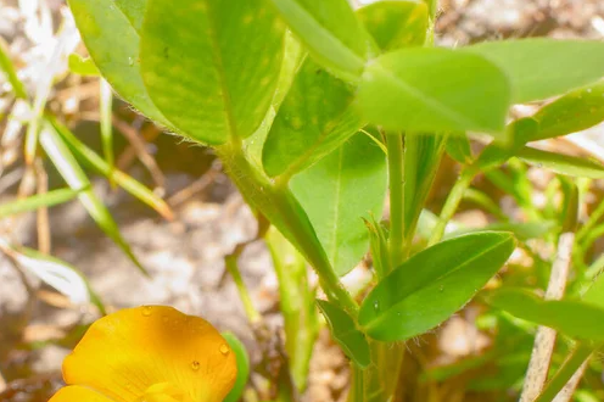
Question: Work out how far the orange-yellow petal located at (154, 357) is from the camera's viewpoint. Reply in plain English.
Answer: Roughly 9.7 cm from the viewpoint.

